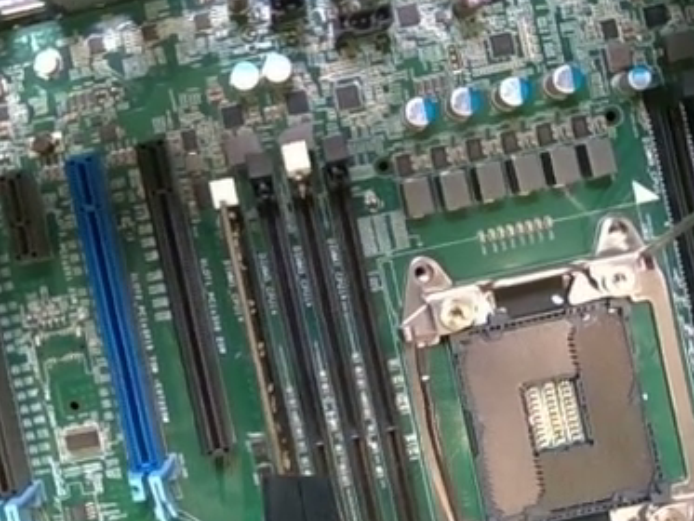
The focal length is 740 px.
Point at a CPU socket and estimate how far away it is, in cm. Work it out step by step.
Pixel: (562, 412)
Edge pixels: (427, 448), (693, 393)
Span in pixels = √((693 - 427)² + (448 - 393)²) = 272 px
True span ≈ 7.8 cm
Distance = focal length · true span / span in pixels = 740 · 7.8 / 272 = 21.2 cm
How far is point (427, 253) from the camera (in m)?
0.211
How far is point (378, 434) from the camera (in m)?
0.210
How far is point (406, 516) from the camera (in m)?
0.209
